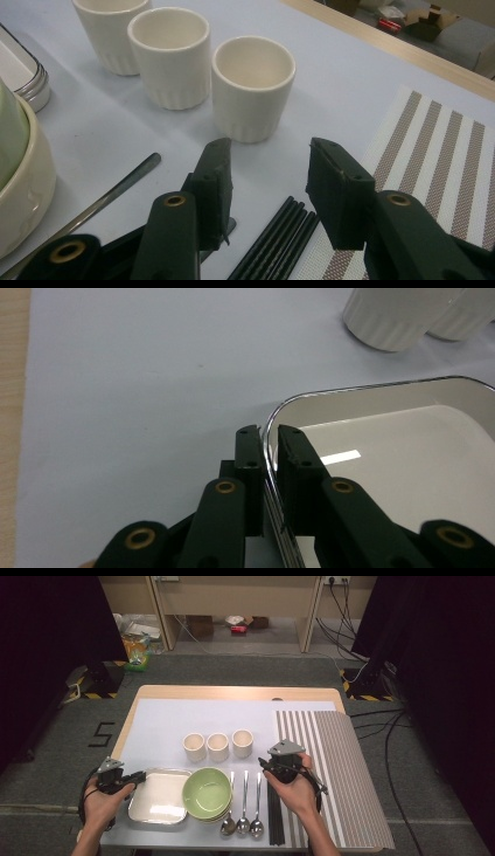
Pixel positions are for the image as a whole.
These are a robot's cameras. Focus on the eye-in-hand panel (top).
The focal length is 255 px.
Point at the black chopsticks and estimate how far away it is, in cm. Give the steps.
Pixel: (279, 241)
Edges: (260, 236), (296, 264)
Size in the image = sqrt((296 - 260)**2 + (264 - 236)**2) = 46 px
Physical size ~ 3.0 cm
Distance = focal length * physical size / size in the image = 255 * 3.0 / 46 = 16.6 cm
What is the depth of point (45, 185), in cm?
15.0
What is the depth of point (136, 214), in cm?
18.0
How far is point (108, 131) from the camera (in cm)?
21.8
